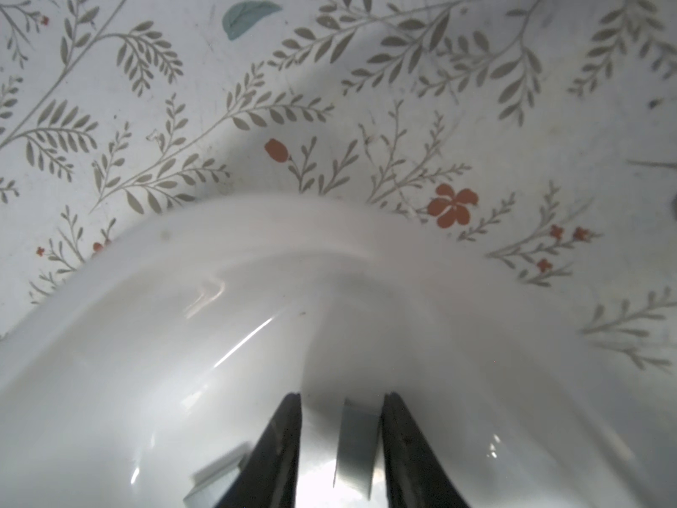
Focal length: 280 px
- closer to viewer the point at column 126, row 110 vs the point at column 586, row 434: the point at column 586, row 434
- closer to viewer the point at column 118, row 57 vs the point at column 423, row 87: the point at column 423, row 87
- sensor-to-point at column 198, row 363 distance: 10.8cm
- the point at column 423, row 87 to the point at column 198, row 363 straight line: 12.2cm
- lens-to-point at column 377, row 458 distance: 9.7cm
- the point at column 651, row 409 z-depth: 8.4cm
